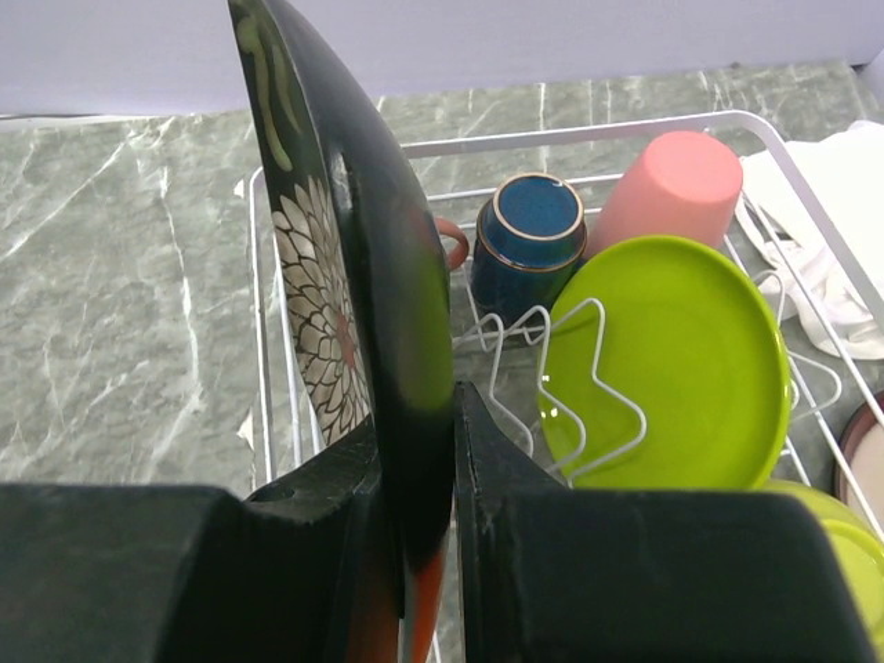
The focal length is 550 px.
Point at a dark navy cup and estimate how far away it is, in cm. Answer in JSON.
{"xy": [529, 227], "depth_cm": 29.4}
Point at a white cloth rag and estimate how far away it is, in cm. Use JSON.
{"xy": [843, 166], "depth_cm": 44.1}
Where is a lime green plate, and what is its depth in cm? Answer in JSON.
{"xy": [692, 348], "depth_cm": 26.4}
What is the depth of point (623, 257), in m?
0.293
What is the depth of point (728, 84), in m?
0.521
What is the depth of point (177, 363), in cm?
35.5
